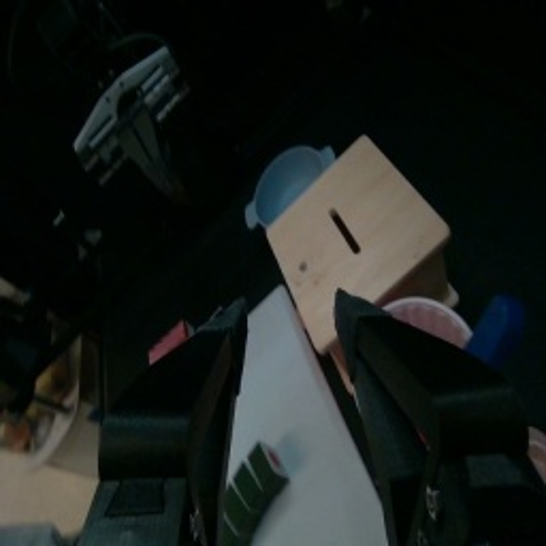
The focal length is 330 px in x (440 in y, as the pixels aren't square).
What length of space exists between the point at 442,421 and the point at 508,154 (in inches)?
17.57

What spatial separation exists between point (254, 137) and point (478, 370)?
2.143ft

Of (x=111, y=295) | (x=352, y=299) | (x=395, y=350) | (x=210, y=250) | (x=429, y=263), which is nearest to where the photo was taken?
(x=395, y=350)

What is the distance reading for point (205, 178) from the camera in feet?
1.966

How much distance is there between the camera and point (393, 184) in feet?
1.121

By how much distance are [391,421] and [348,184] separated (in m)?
0.285

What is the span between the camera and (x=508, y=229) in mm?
377

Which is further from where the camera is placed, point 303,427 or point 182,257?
point 182,257

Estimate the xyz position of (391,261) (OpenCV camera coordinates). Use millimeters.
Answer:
(108, -9, 311)

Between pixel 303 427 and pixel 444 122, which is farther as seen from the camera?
pixel 444 122

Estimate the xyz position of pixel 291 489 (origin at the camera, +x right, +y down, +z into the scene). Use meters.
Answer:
(0.018, 0.184, 0.378)

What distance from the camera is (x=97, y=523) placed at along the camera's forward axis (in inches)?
2.58

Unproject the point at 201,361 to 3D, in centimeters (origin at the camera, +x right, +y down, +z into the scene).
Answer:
(-2.1, 1.9, 9.5)

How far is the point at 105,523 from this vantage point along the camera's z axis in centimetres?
6.6

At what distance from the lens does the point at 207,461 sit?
0.344ft

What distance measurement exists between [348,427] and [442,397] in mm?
328

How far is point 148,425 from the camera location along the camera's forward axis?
0.235 ft

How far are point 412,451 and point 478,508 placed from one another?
0.041 metres

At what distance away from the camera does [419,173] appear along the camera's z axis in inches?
18.24

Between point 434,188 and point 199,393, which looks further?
point 434,188

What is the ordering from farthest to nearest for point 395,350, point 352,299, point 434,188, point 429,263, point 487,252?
point 434,188, point 487,252, point 429,263, point 352,299, point 395,350

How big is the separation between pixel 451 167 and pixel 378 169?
0.152 metres

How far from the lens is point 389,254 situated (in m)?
0.314
